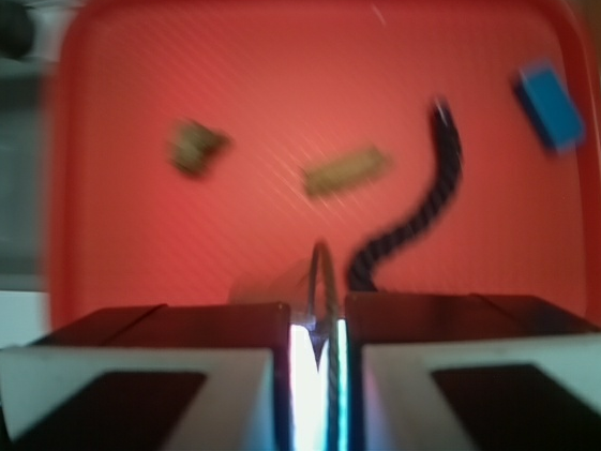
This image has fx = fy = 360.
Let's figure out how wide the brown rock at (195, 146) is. 3.0 cm
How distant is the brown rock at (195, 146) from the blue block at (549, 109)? 26.2 cm
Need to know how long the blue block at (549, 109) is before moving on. 6.8 cm
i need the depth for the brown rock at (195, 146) 24.3 cm
